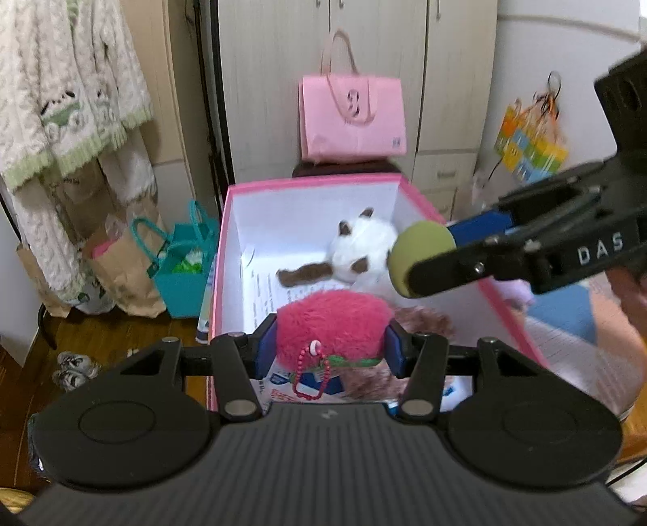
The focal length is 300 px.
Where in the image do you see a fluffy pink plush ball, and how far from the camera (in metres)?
[331, 324], 0.133 metres

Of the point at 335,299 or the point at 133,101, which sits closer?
the point at 335,299

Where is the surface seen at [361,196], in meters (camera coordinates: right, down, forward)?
(0.040, -0.062, 0.344)

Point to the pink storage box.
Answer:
[227, 251]

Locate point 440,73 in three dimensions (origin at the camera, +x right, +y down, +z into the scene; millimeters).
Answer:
(411, -634, 898)

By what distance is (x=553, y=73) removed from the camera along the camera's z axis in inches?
25.73

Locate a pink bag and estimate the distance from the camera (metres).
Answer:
(352, 117), 0.823 metres

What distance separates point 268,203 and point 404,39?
0.858 m

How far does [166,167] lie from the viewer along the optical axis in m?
0.971

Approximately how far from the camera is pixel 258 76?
77.5 centimetres

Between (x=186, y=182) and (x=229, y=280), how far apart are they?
36.90 inches

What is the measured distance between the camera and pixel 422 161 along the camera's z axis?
1.121 m

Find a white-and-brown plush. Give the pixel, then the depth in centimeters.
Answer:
(364, 251), 31.2 centimeters

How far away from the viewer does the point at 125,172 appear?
82.8cm

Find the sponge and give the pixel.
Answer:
(421, 255)

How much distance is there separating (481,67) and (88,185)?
1.562 meters

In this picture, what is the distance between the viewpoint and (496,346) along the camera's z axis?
88 millimetres

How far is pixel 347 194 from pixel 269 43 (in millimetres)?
683

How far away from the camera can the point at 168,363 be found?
7.5 cm

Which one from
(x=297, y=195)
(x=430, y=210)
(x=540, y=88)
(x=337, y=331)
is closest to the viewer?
(x=337, y=331)

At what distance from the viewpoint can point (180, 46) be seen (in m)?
0.774

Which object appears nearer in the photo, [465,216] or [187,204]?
[187,204]
